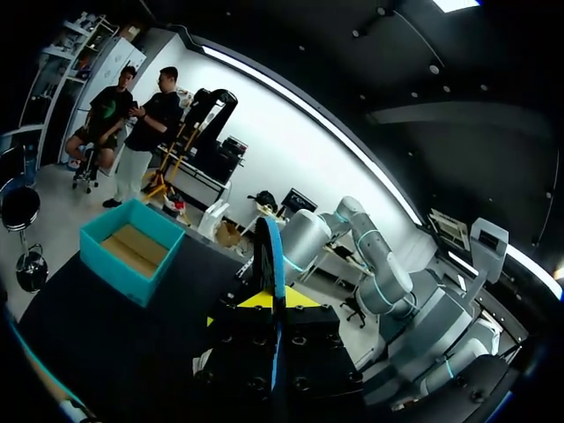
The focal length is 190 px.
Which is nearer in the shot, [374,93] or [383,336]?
[383,336]

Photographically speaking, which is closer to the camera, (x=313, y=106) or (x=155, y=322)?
(x=155, y=322)

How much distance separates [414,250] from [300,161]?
4119 mm

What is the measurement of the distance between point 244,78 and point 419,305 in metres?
3.560

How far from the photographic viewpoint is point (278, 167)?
3124 mm

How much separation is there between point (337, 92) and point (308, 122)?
2.465 feet

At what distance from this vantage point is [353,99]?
2556 mm

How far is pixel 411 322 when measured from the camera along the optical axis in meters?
0.483

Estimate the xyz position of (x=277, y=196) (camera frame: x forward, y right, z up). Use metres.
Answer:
(3.298, -0.061, 0.335)

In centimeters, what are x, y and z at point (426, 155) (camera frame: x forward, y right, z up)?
(258.6, 274.7, 114.0)

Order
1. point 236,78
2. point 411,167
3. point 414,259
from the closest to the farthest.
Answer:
point 236,78
point 411,167
point 414,259

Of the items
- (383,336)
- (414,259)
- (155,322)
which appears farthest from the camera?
(414,259)

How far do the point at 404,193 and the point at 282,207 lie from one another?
2.539 meters

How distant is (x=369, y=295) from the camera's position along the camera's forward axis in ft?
1.638

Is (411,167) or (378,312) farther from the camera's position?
(411,167)

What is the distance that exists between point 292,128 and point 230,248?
220.3cm

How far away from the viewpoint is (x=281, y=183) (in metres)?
3.229

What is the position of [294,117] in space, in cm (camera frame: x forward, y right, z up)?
(287.8, 24.3, 168.5)

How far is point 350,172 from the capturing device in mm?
3340

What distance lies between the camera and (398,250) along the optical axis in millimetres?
4208

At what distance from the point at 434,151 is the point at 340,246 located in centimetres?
253.1

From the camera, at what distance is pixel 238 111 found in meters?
2.700

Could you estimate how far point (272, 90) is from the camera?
2.658m
